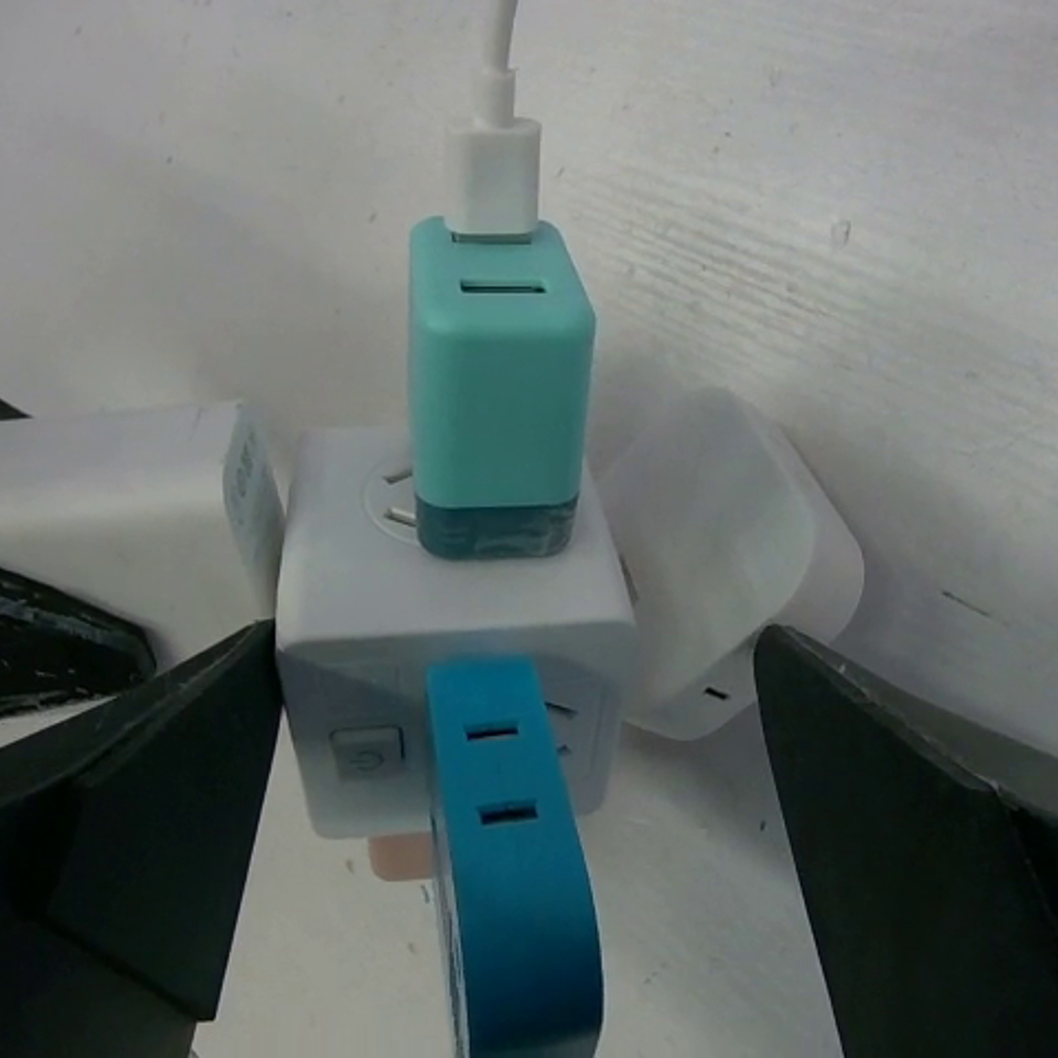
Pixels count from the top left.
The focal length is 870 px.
1. From this vantage point, how far off is the socket near (338,607)?
0.136m
2. Quick one: depth of the rounded white plug near (724,552)?
0.162m
3. What is the true length of the teal plug near (499,375), not its size in pixels?
0.049m
4. Work out how far the blue plug near (508,882) is from the camera's viewpoint.
0.101m
